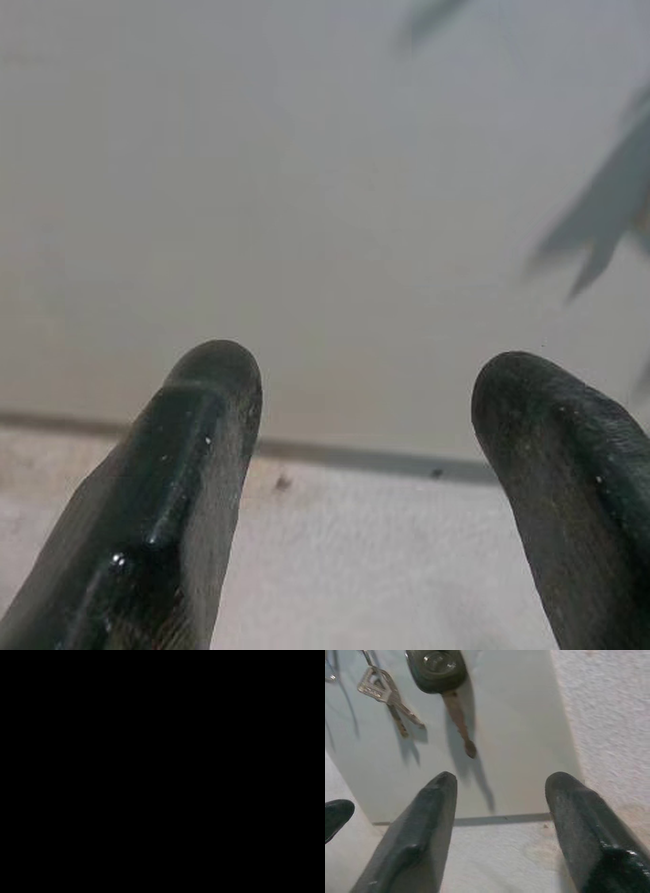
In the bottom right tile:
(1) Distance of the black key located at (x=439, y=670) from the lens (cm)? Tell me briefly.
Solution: The black key located at (x=439, y=670) sits 11.4 centimeters from the camera.
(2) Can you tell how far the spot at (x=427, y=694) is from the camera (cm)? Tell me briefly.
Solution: The spot at (x=427, y=694) sits 13.9 centimeters from the camera.
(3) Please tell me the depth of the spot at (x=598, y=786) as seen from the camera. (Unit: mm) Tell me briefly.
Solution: The spot at (x=598, y=786) lies at roughly 119 millimeters from the camera.
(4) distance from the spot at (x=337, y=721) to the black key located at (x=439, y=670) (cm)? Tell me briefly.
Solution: Straight-line distance, the spot at (x=337, y=721) to the black key located at (x=439, y=670): 15.7 centimeters.
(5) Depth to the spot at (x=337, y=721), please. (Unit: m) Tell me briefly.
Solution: The distance from the camera to the spot at (x=337, y=721) is 0.208 meters.
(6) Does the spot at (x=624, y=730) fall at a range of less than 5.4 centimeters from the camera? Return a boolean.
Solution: False
